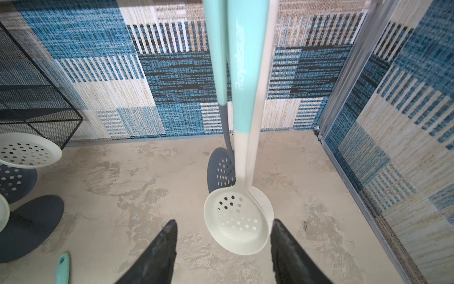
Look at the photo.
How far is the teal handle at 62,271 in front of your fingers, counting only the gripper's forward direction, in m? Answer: About 0.11 m along the axis.
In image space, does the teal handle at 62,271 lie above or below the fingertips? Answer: In the photo, the teal handle at 62,271 is below the fingertips.
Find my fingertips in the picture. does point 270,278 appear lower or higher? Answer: In the picture, point 270,278 appears lower than the fingertips.
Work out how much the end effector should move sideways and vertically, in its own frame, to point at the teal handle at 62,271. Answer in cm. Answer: You'd move 32 cm left and 26 cm down.
